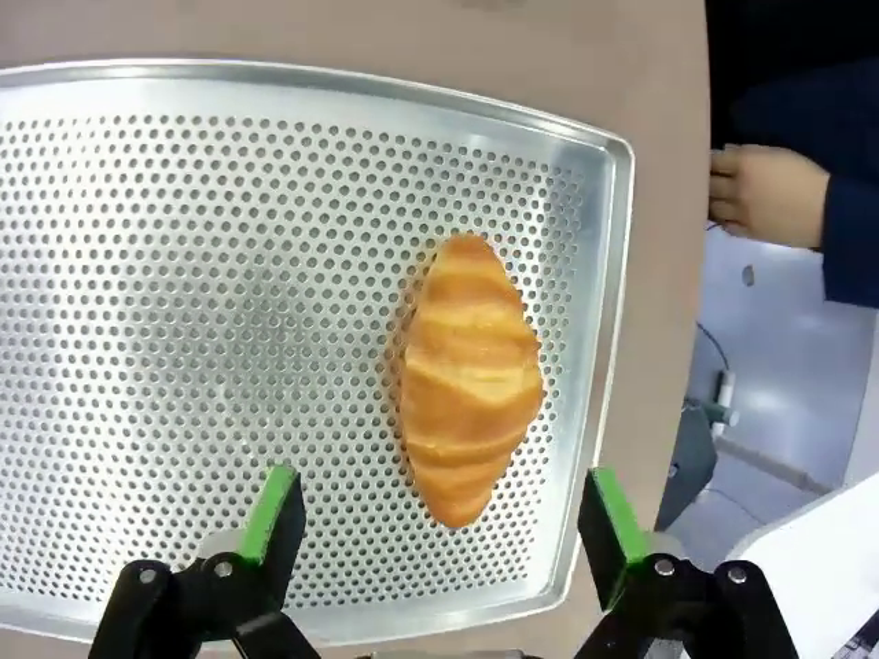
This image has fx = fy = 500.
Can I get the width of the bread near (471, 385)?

Approximately 6.4 centimeters.

